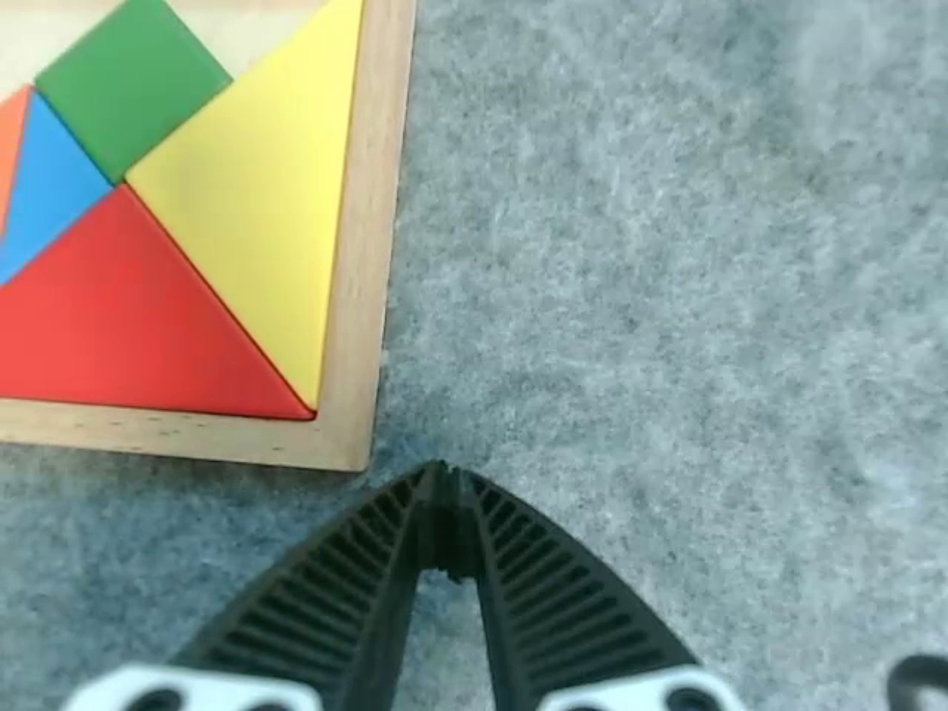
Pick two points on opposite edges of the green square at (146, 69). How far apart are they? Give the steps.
Real size: about 3.4 cm
Edge pixels: (71, 133), (190, 33)
Apparent size = sqrt((190 - 71)^2 + (133 - 33)^2) = 155 px
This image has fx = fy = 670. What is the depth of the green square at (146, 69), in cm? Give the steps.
Distance from the camera = focal length * real size / apparent size = 670 * 3.4 / 155 = 14.7 cm
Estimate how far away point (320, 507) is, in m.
0.140
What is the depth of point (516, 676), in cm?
8.0
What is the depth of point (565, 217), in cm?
14.4
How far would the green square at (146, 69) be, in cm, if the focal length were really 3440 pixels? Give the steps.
Distance from the camera = focal length * real size / apparent size = 3440 * 3.4 / 155 = 75.5 cm
